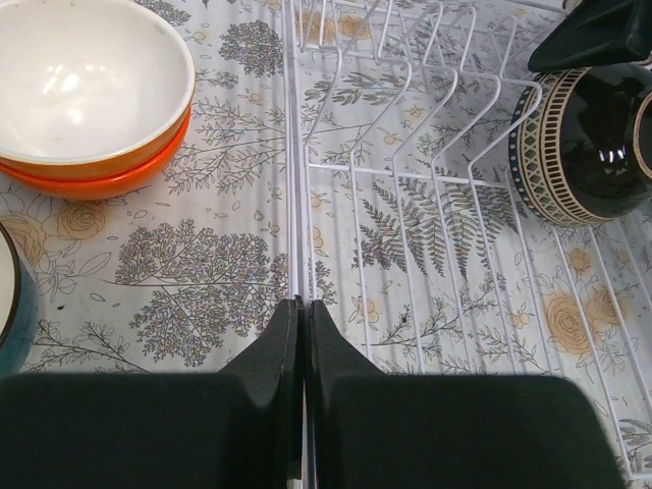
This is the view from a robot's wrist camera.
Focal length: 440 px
Estimate the distance from the camera to the point at (365, 286). Use cm. Number only.
28.5
Is the point at (320, 129) nearer than 20 centimetres to the camera or not? Write 1 for yes and 0 for no.
0
What distance separates the point at (478, 320) from the camera (cm)? Number only.
29.6
From where the camera stands, is the point at (644, 38) or the point at (113, 155) closer?
point at (113, 155)
distance from camera to the point at (619, 46) (cm)? Number only.
22.9
Given 11 centimetres, is the point at (92, 251) nearer the camera than that? Write 1 for yes and 0 for no.
0
